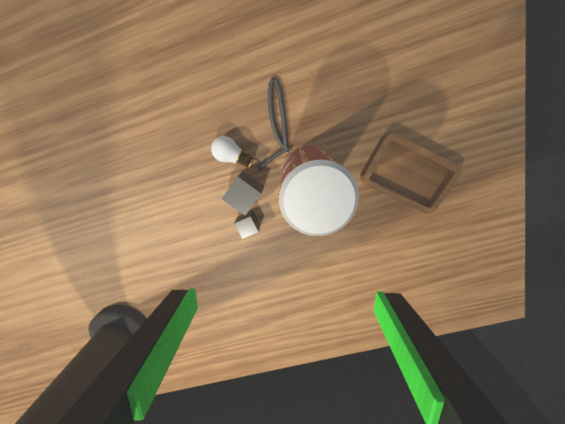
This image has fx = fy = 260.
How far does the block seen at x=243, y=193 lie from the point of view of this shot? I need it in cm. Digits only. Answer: 29.8
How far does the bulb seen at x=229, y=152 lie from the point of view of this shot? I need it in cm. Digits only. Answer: 29.0
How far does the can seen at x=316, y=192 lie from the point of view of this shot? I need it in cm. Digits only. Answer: 20.5
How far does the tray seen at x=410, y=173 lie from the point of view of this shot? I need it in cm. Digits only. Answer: 31.7
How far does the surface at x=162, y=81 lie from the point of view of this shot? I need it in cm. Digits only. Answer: 29.0
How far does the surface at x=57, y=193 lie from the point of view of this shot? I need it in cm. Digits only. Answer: 34.0
